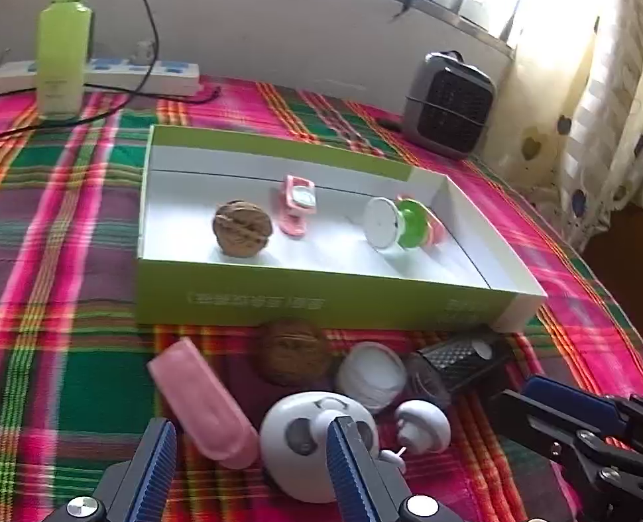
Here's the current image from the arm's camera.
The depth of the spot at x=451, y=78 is 47.6 cm.
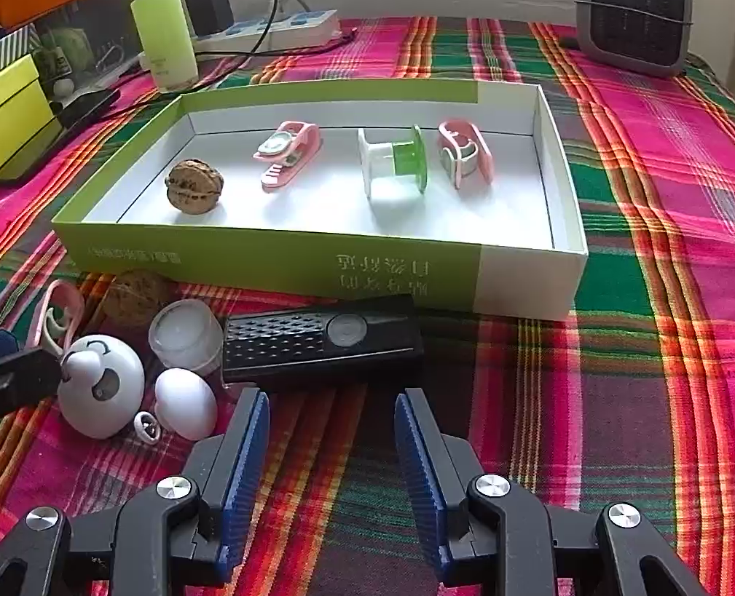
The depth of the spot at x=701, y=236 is 18.7 cm.
